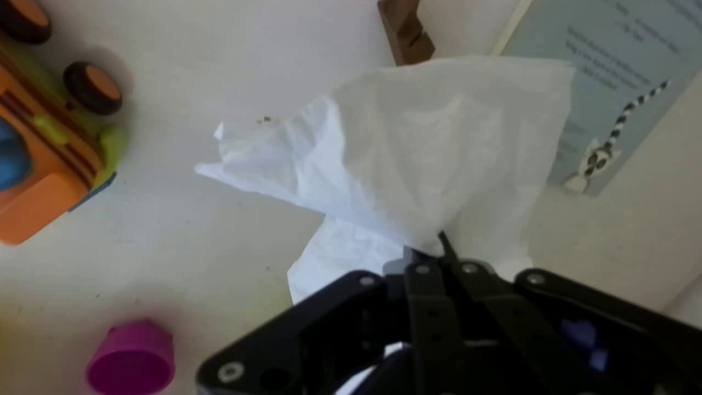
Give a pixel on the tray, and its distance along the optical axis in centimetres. not visible
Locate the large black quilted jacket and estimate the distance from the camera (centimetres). no large black quilted jacket in view
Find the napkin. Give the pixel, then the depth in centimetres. (x=439, y=148), 14.6 cm
